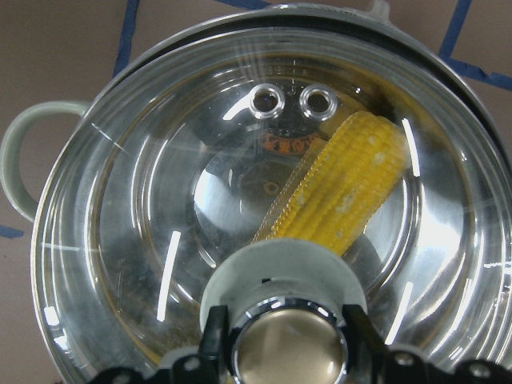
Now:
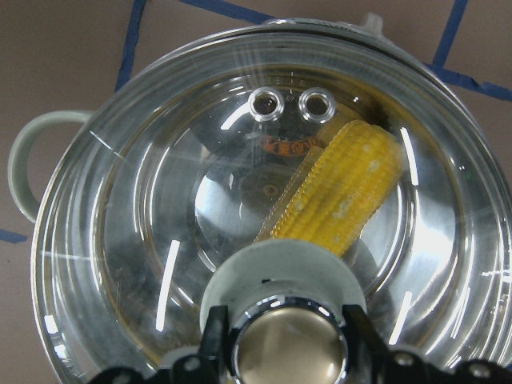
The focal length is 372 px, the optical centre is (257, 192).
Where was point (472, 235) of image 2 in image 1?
[481, 229]
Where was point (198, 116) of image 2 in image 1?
[196, 108]
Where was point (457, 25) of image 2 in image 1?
[465, 13]
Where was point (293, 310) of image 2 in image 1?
[293, 311]
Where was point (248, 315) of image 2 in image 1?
[248, 315]
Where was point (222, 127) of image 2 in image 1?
[221, 120]
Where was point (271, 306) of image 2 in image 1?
[271, 307]
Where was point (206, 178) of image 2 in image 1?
[205, 171]
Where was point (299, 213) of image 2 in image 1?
[301, 207]
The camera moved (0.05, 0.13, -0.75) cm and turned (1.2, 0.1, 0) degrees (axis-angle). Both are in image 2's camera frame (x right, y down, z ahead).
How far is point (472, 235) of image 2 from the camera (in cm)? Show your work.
Match in image 1: (481, 229)
Lens distortion: small
Corrected for the turn = (481, 229) rotated by (-1.2, -0.1, 0) degrees = (481, 237)
Disparity in x = 481 - 472 = 9 px, too small to triangulate
Estimated depth: about 20.3 cm
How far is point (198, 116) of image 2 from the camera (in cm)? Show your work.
Match in image 1: (196, 108)
Lens distortion: small
Corrected for the turn = (196, 108) rotated by (-1.2, -0.1, 0) degrees = (196, 116)
Disparity in x = 196 - 198 = -2 px, too small to triangulate
Estimated depth: about 21.9 cm
